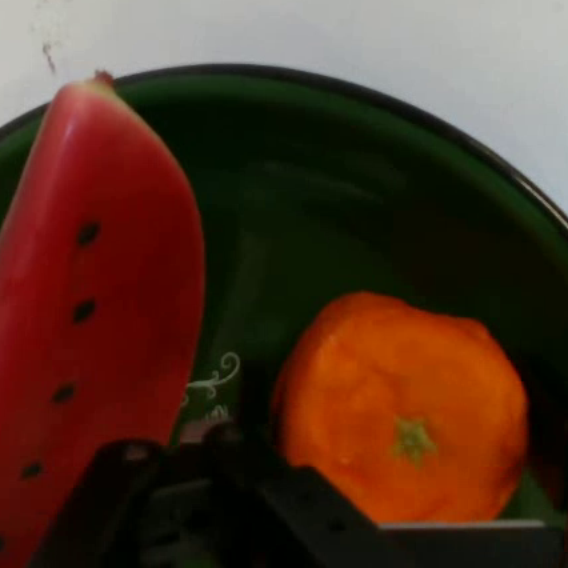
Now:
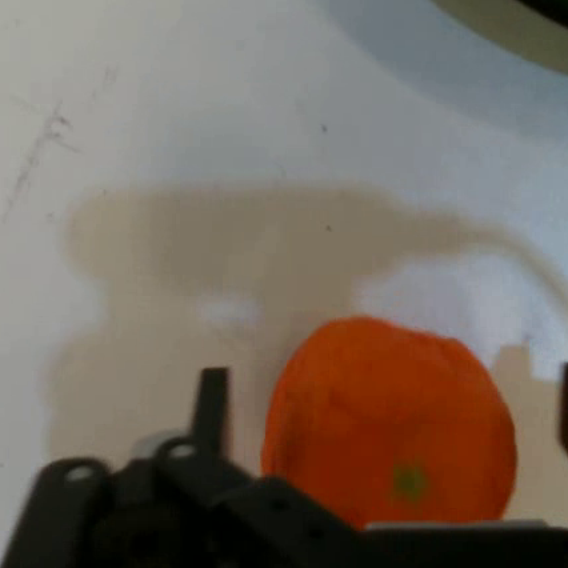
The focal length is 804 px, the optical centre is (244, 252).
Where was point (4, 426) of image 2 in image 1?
out of view
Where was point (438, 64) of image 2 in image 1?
out of view
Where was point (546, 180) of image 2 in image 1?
out of view
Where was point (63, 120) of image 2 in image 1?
out of view
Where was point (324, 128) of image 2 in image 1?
out of view
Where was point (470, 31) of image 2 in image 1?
out of view
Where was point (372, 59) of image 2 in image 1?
out of view
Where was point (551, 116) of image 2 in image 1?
out of view
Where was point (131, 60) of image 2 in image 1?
out of view
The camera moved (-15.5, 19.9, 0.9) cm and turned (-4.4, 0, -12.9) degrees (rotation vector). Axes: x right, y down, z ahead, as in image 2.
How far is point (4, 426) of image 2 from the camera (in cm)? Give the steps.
Match in image 1: out of view, so can't triangulate
Estimated depth ≈ 24.6 cm
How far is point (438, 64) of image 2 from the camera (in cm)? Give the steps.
Match in image 1: out of view, so can't triangulate
Estimated depth ≈ 23.0 cm
